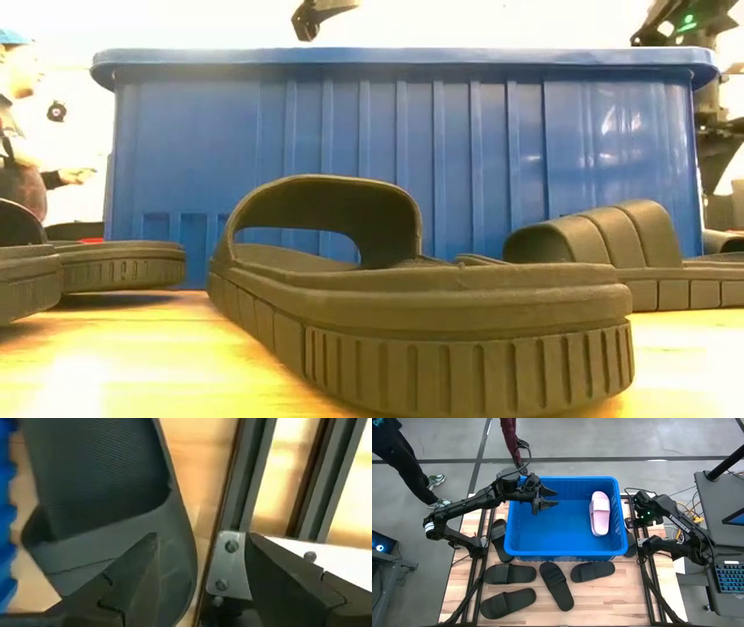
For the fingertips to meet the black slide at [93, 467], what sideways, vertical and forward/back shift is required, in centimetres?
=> left 6.5, up 0.4, forward 8.7
